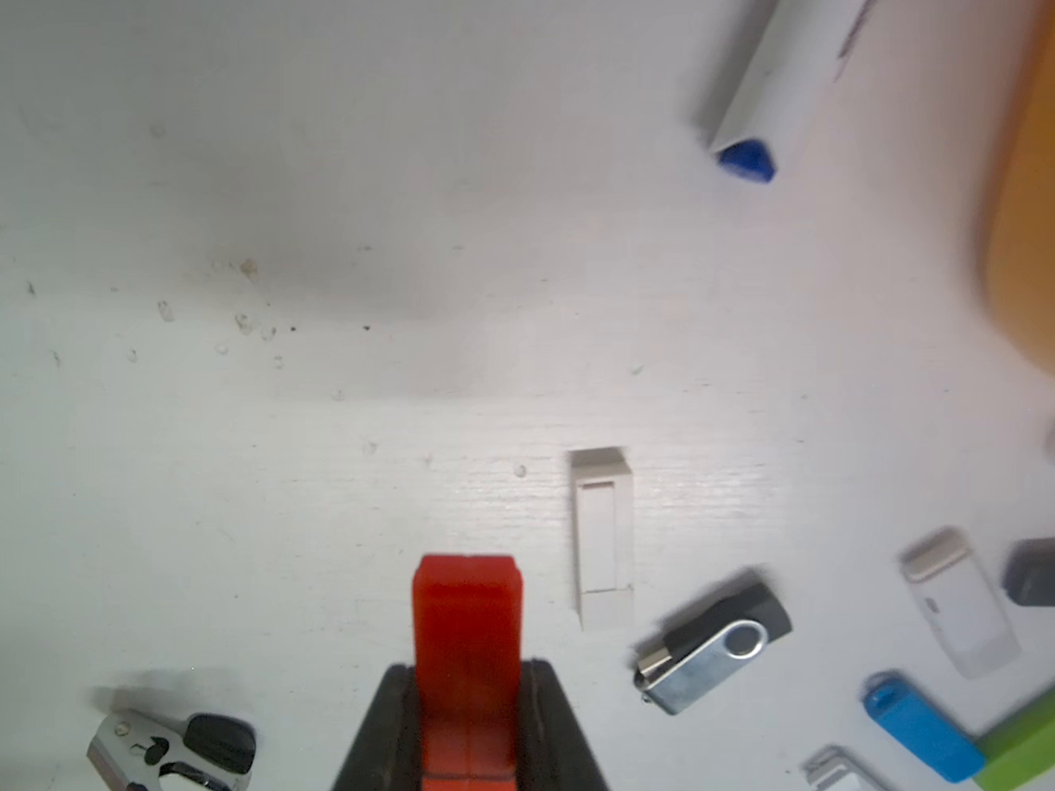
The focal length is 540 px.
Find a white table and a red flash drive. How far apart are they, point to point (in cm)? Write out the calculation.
White table: pixel (134, 159), depth ≈ 13.9 cm
Red flash drive: pixel (469, 615), depth ≈ 8.1 cm
Offset across the image ≈ 12.4 cm
Depth offset = 13.9 - 8.1 = 5.8 cm
Distance = sqrt(offset across the image^2 + depth offset^2) = sqrt(12.4^2 + 5.8^2) = 13.7 cm
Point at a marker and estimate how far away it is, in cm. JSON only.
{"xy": [788, 69], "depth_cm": 11.8}
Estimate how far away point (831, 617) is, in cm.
18.8
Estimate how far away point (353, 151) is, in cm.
13.8
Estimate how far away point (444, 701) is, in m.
0.084
